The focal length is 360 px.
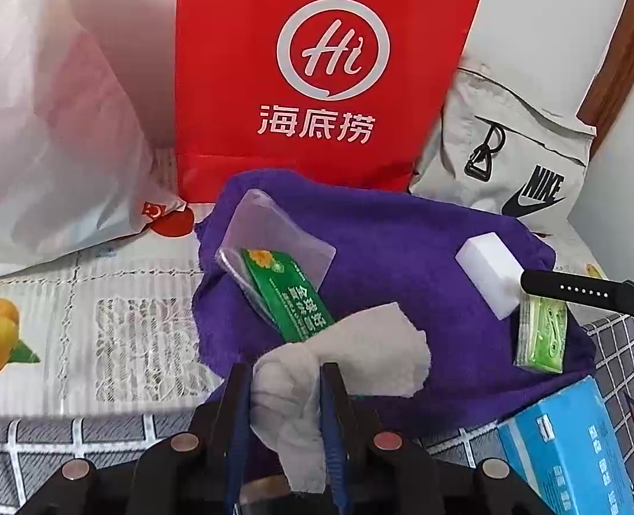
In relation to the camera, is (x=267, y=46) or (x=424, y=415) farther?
(x=267, y=46)

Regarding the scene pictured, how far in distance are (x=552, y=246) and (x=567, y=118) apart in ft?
0.63

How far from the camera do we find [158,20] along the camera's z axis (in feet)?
0.91

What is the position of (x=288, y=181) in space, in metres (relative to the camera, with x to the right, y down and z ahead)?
(-0.023, -0.065, 0.303)

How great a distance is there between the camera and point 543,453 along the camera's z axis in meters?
0.19

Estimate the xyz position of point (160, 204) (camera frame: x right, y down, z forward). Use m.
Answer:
(-0.137, -0.048, 0.293)

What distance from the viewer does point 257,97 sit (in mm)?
252

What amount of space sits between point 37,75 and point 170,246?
0.18 m

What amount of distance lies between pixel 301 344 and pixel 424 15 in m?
0.25

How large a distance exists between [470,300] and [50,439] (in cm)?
34.8

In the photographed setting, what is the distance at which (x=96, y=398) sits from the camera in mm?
180

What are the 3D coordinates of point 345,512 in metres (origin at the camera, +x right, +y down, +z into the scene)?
(0.008, 0.055, 0.064)

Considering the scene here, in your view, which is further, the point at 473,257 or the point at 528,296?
the point at 473,257

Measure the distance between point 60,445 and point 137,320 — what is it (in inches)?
4.14

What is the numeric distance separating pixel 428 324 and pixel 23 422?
0.984 feet

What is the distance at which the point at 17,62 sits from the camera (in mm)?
106

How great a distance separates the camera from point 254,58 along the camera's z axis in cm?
22.6

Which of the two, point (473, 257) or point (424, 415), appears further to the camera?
point (473, 257)

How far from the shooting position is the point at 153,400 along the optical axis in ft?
0.64

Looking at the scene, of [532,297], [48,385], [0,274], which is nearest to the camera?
[48,385]

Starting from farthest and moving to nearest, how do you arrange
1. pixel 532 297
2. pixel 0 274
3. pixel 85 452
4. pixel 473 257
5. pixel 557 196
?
1. pixel 557 196
2. pixel 473 257
3. pixel 532 297
4. pixel 0 274
5. pixel 85 452

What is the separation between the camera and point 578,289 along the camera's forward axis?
0.21 m

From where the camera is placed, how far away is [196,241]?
0.936ft
